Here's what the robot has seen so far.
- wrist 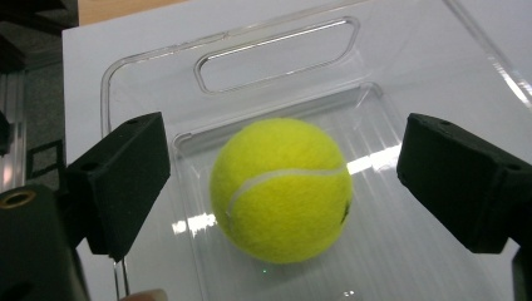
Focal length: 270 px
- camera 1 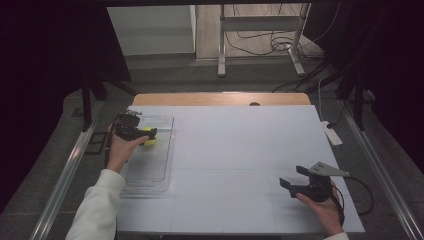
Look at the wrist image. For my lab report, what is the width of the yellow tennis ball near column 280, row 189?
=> Approx. 5.8 cm.
